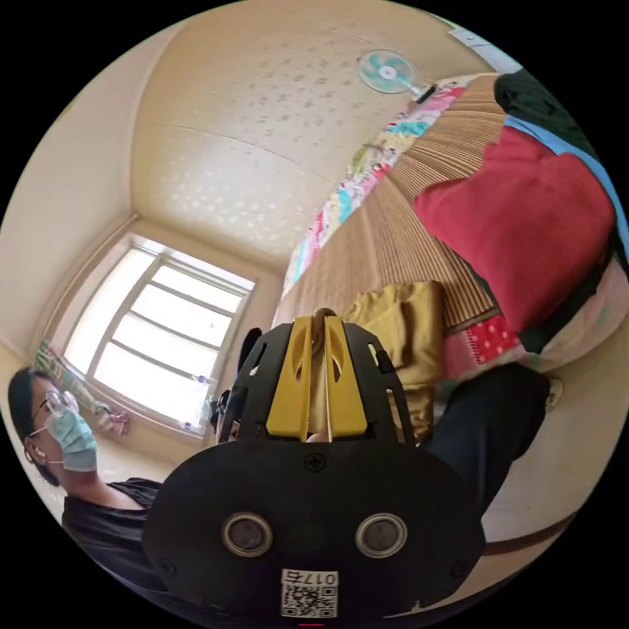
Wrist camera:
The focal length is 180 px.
In terms of distance from the camera, does the spot at pixel (263, 265) exceed the spot at pixel (460, 308)? Answer yes or no.
yes
Which of the two, the spot at pixel (419, 457) or the spot at pixel (477, 280), is further from the camera?
the spot at pixel (477, 280)
Is the spot at pixel (413, 173) or is the spot at pixel (353, 182) the farther one from the camera?
the spot at pixel (353, 182)
What's the distance to the spot at pixel (205, 250) from the camera position?
77.6 inches
